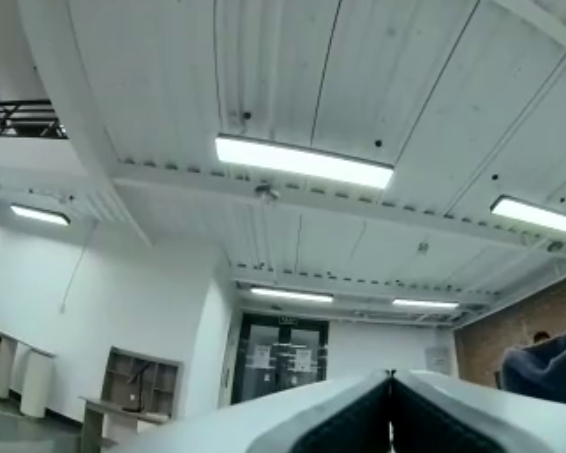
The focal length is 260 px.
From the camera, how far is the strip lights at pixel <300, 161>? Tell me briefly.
It's 1.73 m away.

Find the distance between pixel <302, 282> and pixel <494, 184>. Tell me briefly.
roughly 3.14 m

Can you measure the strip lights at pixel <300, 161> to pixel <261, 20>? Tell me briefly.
My estimate is 0.90 m.

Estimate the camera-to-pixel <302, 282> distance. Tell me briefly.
Estimated at 4.24 m.

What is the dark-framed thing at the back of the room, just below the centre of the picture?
A glass door

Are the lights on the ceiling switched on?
Yes, the ceiling lights are glowing brightly.

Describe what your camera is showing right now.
The view looks up at the pale ceiling of a large room with long bright lights, white walls, a dark-framed glass door at the back, a brick-coloured wall and part of a person at the right, and dark gripper fingers at the bottom edge.

